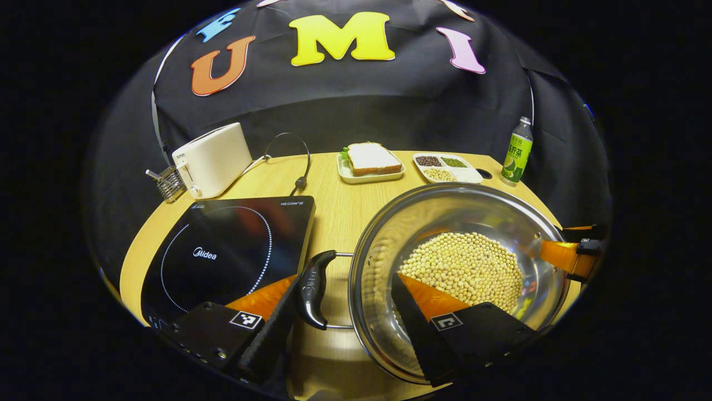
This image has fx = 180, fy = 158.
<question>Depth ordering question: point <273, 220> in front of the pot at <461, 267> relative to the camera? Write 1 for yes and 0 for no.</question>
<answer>0</answer>
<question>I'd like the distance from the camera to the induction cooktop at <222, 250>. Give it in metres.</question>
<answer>I'd estimate 0.156 m.</answer>
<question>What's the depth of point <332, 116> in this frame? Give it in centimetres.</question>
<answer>Estimated at 50.1 cm.</answer>
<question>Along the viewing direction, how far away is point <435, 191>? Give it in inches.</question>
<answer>I'd say 7.3 in.</answer>
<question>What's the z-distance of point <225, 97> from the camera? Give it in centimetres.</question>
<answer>I'd say 39.2 cm.</answer>
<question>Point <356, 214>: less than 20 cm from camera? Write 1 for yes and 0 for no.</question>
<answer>0</answer>
